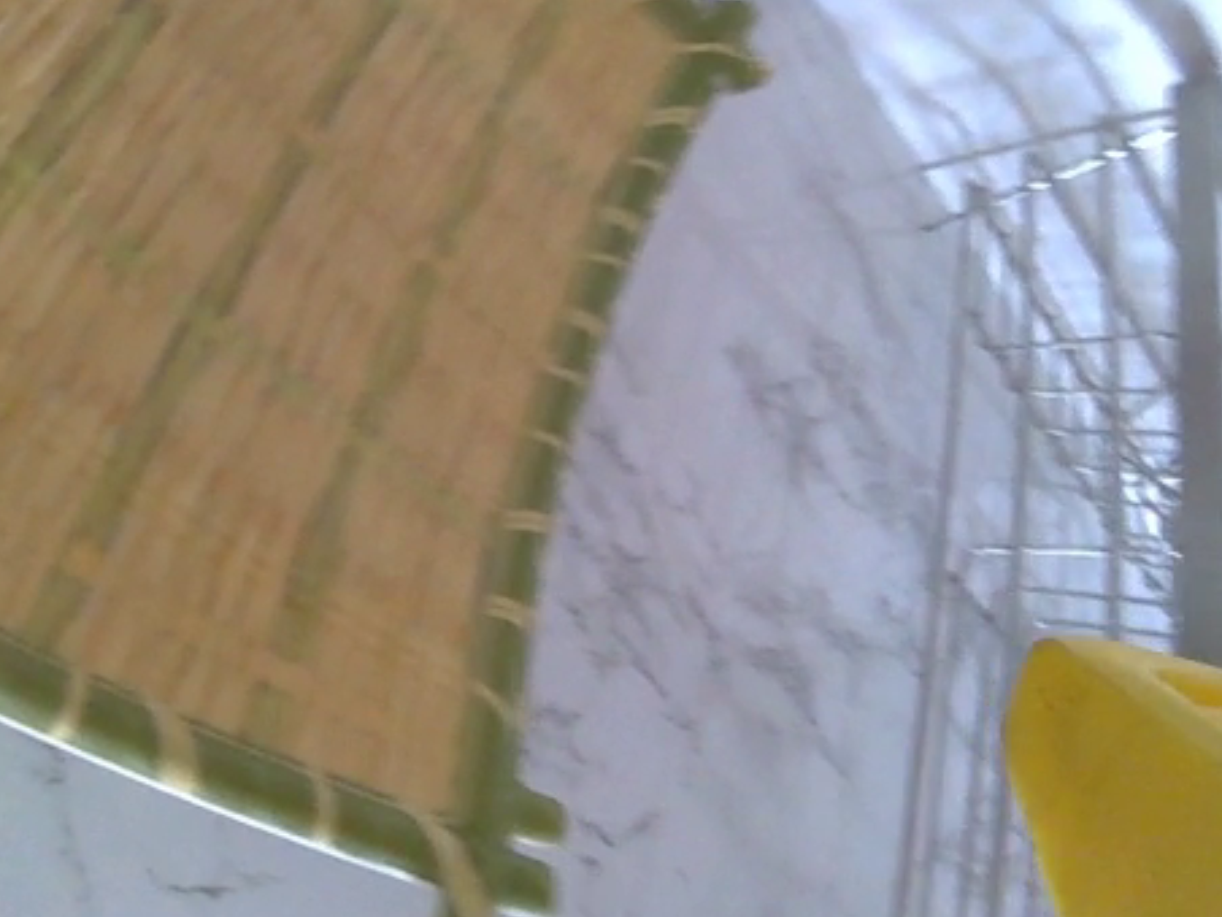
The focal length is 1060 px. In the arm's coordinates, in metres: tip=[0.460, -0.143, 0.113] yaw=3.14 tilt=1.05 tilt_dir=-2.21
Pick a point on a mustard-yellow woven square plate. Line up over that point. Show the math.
Mustard-yellow woven square plate: at (150, 128)
Spot straight below the gripper: (95, 659)
Offset right in the image ≈ 0.005 m
Offset up in the image ≈ 0.085 m
Image right, in the arm's axes = (cos(yaw), sin(yaw)) = (cos(3.14), sin(3.14)) = (-1.000, 0.002)
Image up, in the arm's axes = (-sin(yaw), cos(yaw)) = (-0.002, -1.000)
Move = offset right · image right + offset up · image up = 0.005 · (-1.000, 0.002) + 0.085 · (-0.002, -1.000) = (-0.005, -0.085) m
Target = tip + move = (0.460, -0.143) + (-0.005, -0.085) = (0.455, -0.228) m
Distance to move = √((-0.005)² + (-0.085)²) = 0.085 m
Already lined up (within 0.02 m)? 0.085 ≥ 0.02, so no
